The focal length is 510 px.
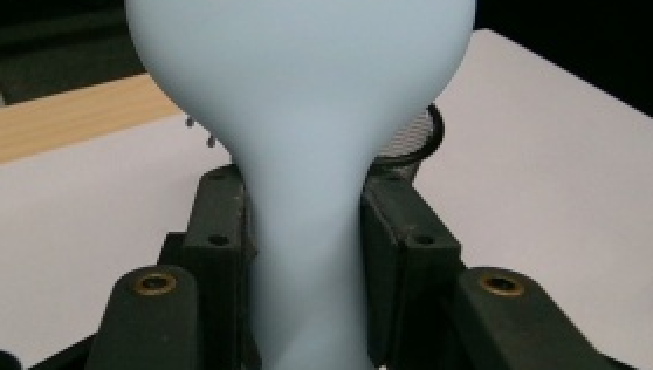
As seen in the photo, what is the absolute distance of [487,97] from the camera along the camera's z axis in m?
0.517

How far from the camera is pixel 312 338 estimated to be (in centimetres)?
8.7

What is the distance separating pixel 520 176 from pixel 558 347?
0.391 metres

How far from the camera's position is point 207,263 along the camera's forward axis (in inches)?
2.92

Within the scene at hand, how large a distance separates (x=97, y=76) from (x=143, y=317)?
1656 millimetres

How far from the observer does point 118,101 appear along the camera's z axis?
1.442 feet

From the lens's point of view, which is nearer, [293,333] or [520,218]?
[293,333]

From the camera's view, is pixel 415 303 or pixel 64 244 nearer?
pixel 415 303

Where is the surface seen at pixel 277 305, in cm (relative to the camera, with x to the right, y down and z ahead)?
(-0.9, 2.2, 9.0)

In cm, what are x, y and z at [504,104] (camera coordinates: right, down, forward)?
(16.8, -7.7, 51.3)

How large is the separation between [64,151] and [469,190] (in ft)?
1.004

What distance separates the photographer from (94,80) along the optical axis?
4.950 feet

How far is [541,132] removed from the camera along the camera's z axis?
48.9 centimetres

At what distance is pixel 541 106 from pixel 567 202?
0.460ft

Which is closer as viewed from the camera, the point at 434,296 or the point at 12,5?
the point at 434,296

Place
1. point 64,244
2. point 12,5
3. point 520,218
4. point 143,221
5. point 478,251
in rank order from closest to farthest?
point 64,244 → point 143,221 → point 478,251 → point 520,218 → point 12,5

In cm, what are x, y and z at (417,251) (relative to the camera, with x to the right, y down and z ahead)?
(1.4, 1.0, 8.0)

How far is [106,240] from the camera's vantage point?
30.2 cm

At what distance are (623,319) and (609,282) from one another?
0.030m

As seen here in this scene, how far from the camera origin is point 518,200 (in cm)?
40.7

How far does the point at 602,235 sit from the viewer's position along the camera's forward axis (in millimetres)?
396

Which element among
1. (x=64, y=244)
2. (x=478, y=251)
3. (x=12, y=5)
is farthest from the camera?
(x=12, y=5)

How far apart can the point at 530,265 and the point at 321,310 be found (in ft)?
0.993
